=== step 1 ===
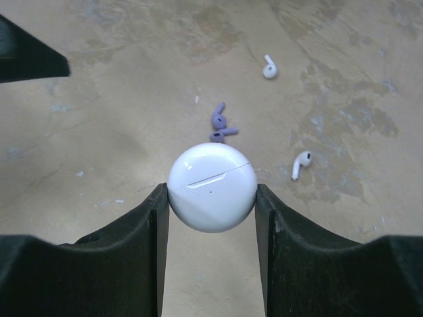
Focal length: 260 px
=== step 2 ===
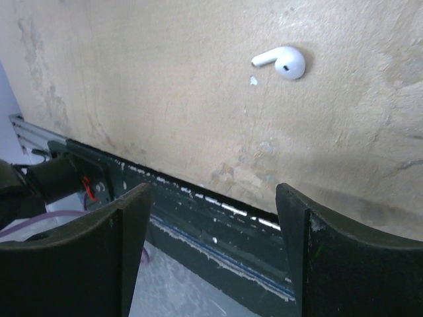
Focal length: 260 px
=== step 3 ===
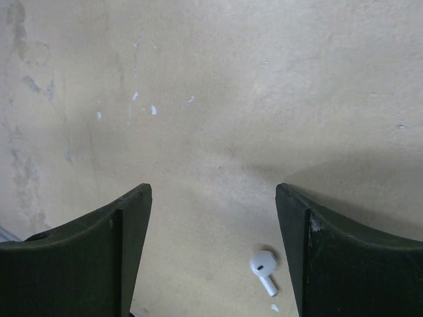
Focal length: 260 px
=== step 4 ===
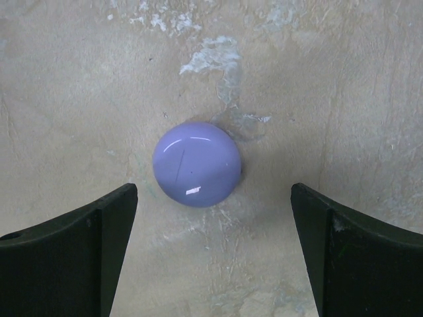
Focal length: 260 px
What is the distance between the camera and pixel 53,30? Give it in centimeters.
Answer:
14.9
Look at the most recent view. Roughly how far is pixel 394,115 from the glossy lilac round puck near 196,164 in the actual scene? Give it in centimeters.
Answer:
10.4
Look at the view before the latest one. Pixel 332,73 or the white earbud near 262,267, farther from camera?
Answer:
white earbud near 262,267
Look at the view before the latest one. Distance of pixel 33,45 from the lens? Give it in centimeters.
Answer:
26.8
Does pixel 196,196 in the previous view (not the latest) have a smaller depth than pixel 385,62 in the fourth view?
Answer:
No.
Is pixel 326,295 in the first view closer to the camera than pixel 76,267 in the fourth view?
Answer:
Yes.
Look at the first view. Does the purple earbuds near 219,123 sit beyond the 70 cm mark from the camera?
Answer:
No.
